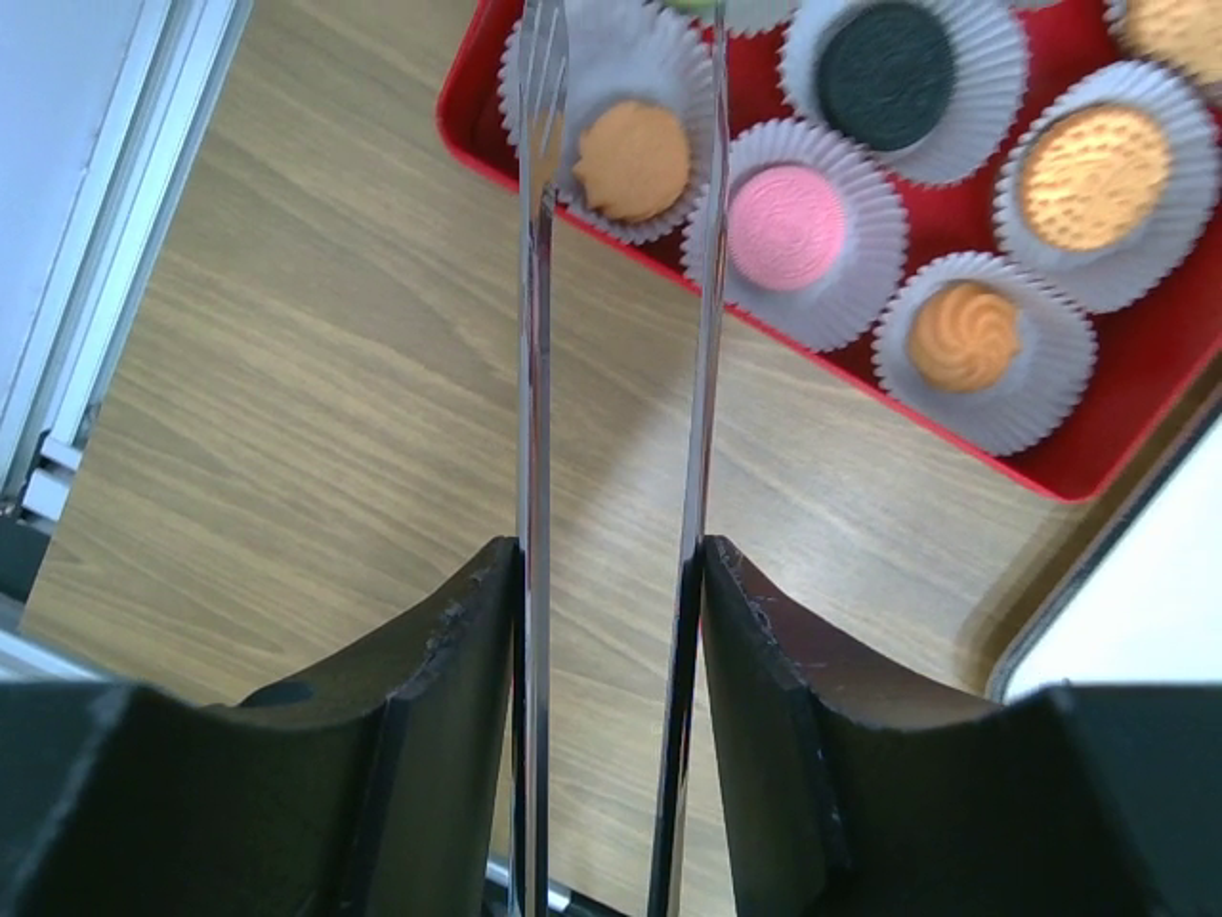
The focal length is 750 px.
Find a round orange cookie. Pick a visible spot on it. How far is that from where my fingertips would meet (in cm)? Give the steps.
Where the fingertips would meet: at (608, 552), depth ≈ 14.9 cm
Round orange cookie: at (965, 344), depth ≈ 28.1 cm
Forward = object depth - fingertip depth = 28.1 - 14.9 = 13.2 cm
Right of the fingertips ≈ 13.4 cm
Down from the fingertips ≈ -6.3 cm
Straight-line distance = √(forward² + right² + down²) = √(13.2² + 13.4² + (-6.3)²) = 19.8 cm
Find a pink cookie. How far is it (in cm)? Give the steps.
Pixel: (787, 230)
Edges: (787, 167), (787, 291)
Size in pixels = 291 - 167 = 124 px
Physical size ≈ 4.4 cm
Distance = focal length · physical size / size in pixels = 750 · 4.4 / 124 = 26.6 cm
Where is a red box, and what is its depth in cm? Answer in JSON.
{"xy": [1156, 344], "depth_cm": 25.5}
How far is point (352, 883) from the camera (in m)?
0.065
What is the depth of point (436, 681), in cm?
8.2
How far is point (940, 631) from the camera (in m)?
0.334
